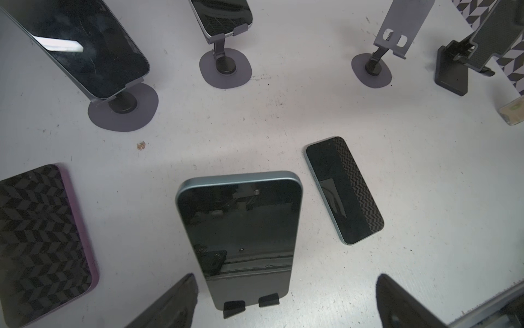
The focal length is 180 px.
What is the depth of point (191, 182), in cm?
9.5
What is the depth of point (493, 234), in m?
0.30
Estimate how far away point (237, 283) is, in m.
0.16
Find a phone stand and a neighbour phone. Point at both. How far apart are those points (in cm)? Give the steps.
Phone stand: at (226, 71), depth: about 30.5 cm
Neighbour phone: at (221, 15), depth: about 23.8 cm
Offset in the image plane: about 3.3 cm
Depth offset = 30.5 - 23.8 = 6.7 cm
Distance = sqrt(offset in the image plane^2 + depth offset^2) = sqrt(3.3^2 + 6.7^2) = 7.5 cm
